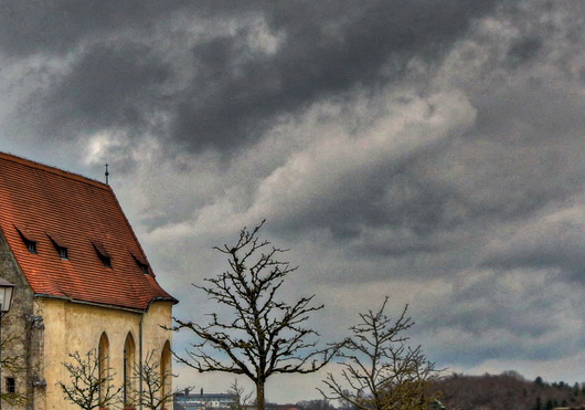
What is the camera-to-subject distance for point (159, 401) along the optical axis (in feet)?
179

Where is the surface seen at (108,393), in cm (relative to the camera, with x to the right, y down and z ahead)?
(-861, 884, 5310)

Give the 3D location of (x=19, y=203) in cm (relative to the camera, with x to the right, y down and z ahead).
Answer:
(-1330, -6, 5507)

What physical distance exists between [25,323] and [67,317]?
263 cm

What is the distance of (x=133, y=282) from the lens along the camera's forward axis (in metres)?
61.4

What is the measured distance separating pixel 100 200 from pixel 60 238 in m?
9.87

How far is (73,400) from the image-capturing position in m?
46.1

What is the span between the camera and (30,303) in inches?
1972

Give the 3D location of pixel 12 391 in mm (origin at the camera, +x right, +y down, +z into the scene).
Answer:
(-12238, 8167, 49305)

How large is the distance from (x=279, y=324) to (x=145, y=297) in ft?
110

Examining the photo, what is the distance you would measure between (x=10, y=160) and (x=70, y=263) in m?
6.16

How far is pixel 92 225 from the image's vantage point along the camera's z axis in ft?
203

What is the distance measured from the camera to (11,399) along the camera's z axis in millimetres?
41425

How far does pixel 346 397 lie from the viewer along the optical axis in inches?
1444

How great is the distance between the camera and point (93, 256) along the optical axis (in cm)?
5908

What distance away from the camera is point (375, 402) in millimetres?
33570
